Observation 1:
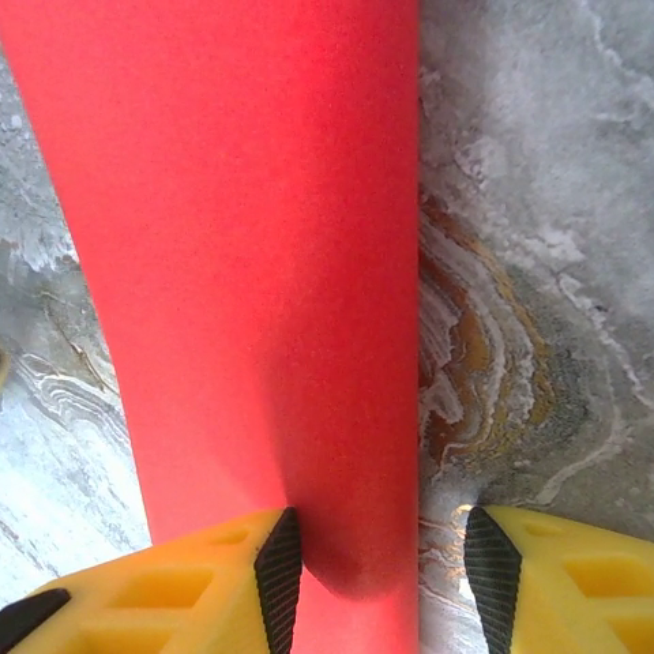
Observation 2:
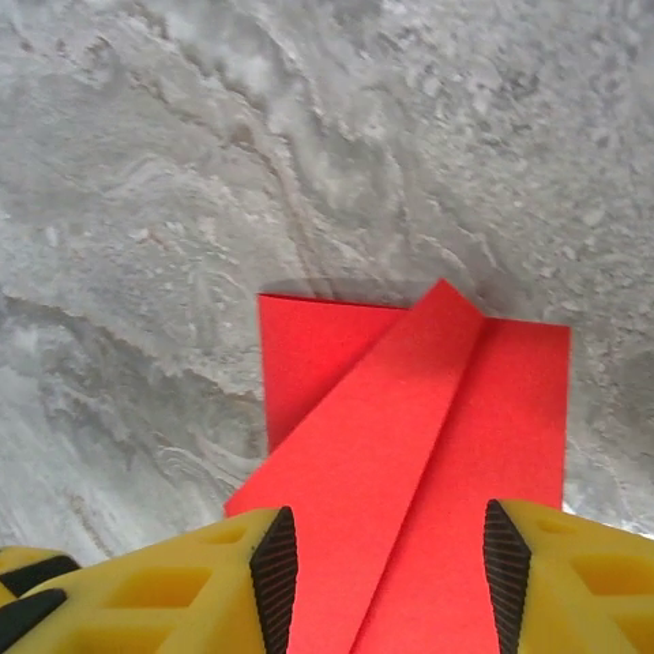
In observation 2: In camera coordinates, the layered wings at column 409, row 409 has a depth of 5 inches.
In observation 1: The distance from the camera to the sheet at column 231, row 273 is 3 inches.
